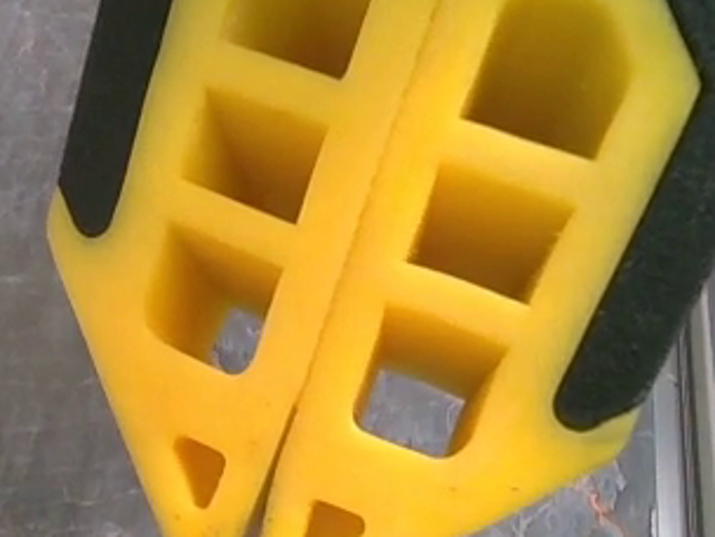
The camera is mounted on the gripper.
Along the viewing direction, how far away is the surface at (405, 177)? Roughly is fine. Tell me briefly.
It's 75 mm away.
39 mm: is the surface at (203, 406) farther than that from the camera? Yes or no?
Yes
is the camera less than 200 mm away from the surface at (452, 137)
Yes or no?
Yes
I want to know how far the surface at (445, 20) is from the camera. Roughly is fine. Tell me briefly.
Its depth is about 74 mm.
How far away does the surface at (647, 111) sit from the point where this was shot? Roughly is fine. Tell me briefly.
Close to 73 mm.
